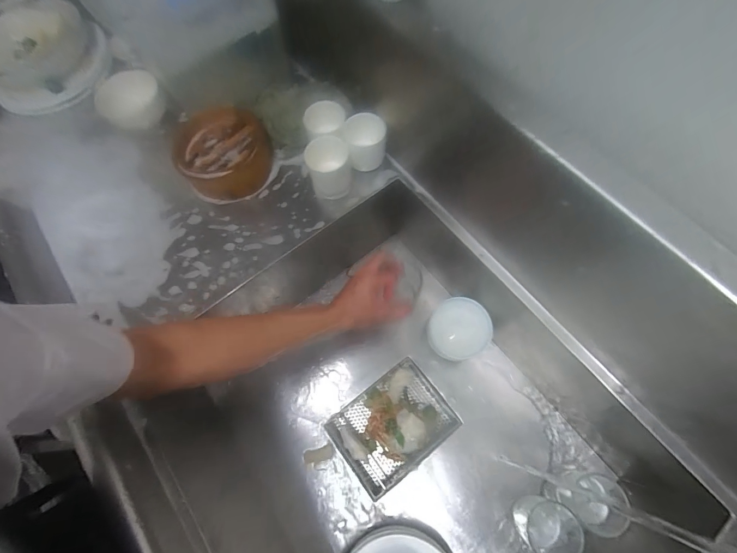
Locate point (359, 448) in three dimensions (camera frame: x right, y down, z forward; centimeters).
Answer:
(-1.6, 31.2, 61.4)

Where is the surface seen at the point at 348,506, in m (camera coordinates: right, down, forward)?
(-0.034, 0.394, 0.582)

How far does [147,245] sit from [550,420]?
75.8 centimetres

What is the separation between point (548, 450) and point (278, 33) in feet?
2.84

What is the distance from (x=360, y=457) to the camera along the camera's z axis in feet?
1.99

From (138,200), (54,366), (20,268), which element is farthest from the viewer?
(138,200)

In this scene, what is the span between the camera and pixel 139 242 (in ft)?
1.82

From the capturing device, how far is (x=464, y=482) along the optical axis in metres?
0.59

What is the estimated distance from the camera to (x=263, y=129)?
1.904 feet

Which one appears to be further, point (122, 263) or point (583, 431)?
point (583, 431)

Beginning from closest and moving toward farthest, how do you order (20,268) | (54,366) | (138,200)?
(54,366) → (20,268) → (138,200)

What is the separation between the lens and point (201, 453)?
57.4cm

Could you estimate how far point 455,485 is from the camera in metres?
0.58

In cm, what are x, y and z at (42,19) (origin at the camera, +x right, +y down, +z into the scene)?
(-63.1, -49.6, 65.5)

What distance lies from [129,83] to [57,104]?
147mm

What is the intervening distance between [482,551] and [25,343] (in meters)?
0.66

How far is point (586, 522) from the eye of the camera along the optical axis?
520mm

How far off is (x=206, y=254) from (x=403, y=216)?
35.0cm

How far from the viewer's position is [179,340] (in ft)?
1.28

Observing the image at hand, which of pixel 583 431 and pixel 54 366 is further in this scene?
pixel 583 431

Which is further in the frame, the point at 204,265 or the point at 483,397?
the point at 483,397

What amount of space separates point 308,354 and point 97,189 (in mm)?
484

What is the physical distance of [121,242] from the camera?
0.55m
